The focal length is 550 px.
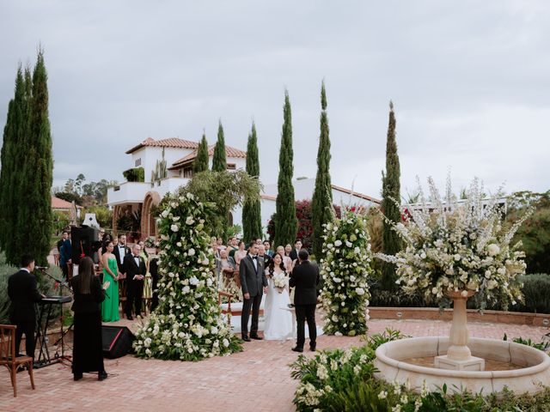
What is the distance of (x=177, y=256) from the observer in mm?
10156

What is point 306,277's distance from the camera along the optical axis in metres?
10.2

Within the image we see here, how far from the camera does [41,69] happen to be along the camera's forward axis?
12.9 metres

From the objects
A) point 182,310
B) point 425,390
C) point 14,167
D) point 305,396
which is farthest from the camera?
point 14,167

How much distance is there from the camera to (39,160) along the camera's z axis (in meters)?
12.6

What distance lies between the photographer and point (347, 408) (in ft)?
18.6

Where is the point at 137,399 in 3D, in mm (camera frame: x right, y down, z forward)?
(-1823, 2562, 7293)

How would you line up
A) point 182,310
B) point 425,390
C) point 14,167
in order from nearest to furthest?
point 425,390 < point 182,310 < point 14,167

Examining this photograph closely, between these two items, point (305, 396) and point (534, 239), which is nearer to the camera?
point (305, 396)

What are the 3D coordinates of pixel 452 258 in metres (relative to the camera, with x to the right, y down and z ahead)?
(1.90, 0.57, 5.91)

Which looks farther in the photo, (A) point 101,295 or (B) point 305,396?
(A) point 101,295

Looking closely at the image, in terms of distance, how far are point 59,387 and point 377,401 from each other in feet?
15.6

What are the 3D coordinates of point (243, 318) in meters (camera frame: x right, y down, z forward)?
(-0.65, 2.35, 11.47)

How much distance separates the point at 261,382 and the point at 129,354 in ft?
10.4

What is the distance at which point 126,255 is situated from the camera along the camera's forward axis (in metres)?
13.6

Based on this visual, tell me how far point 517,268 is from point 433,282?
3.07 ft

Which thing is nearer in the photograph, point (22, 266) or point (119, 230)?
point (22, 266)

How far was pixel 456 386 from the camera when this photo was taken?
5578mm

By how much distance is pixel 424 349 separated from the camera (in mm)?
7270

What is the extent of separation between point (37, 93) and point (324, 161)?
587 inches

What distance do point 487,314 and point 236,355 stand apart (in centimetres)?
756

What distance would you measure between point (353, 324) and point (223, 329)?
128 inches

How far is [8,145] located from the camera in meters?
17.8
